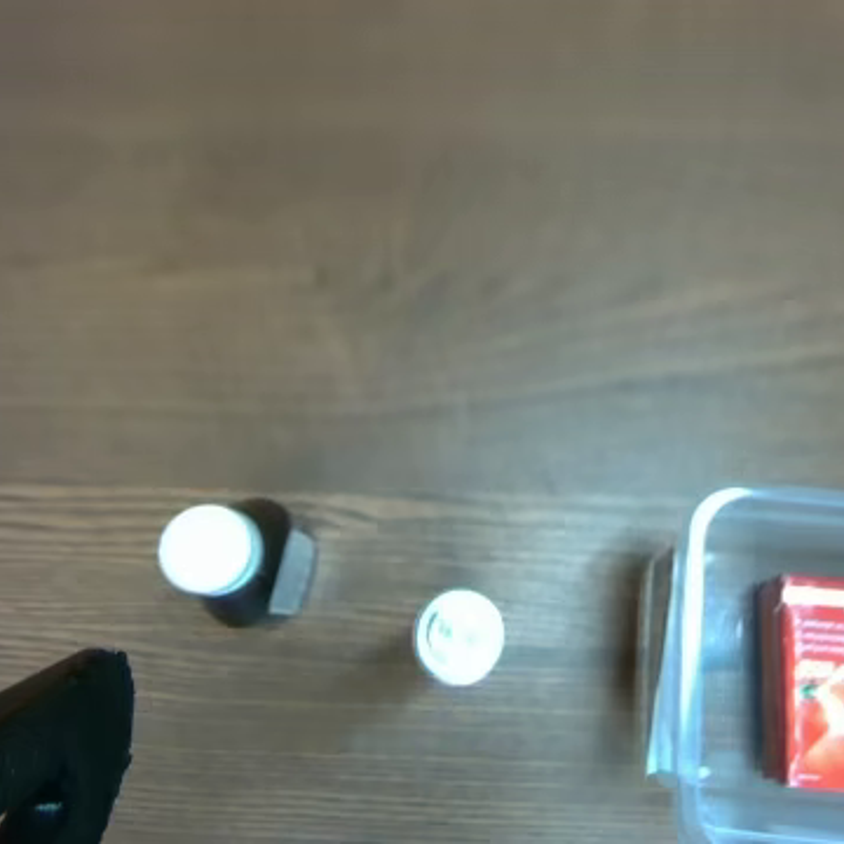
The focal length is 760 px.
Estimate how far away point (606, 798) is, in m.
0.34
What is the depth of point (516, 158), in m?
0.43
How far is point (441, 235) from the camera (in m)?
0.42
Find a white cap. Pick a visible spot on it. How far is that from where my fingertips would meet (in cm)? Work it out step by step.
Where the fingertips would meet: at (485, 694), depth ≈ 9.5 cm
White cap: at (460, 629), depth ≈ 35.4 cm
Forward = object depth − fingertip depth = 35.4 − 9.5 = 25.9 cm
Right of the fingertips ≈ -1.4 cm
Down from the fingertips ≈ 6.1 cm
Distance = √(forward² + right² + down²) = √(25.9² + (-1.4)² + 6.1²) = 26.6 cm
